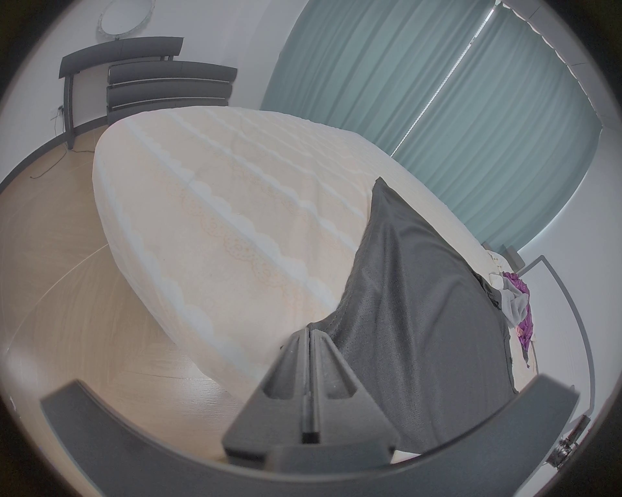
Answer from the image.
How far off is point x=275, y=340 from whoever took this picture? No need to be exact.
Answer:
About 10 centimeters from the camera.
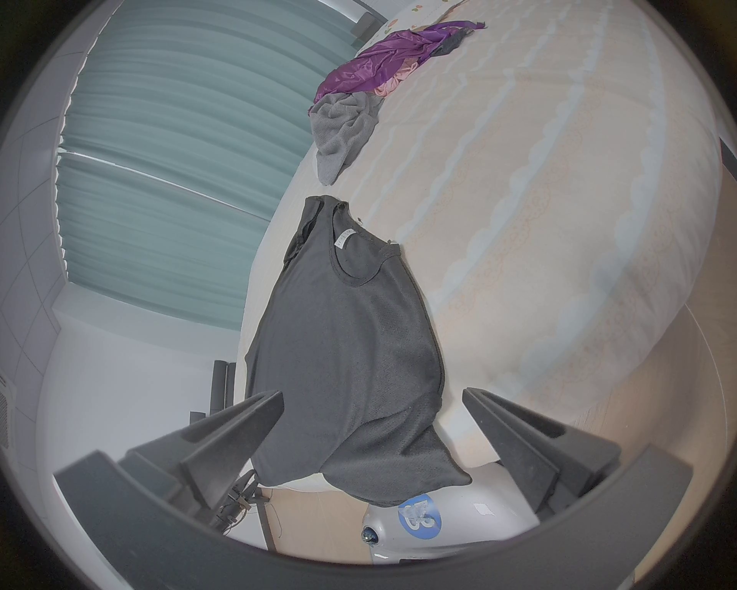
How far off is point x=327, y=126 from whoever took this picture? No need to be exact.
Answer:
About 32 centimeters from the camera.
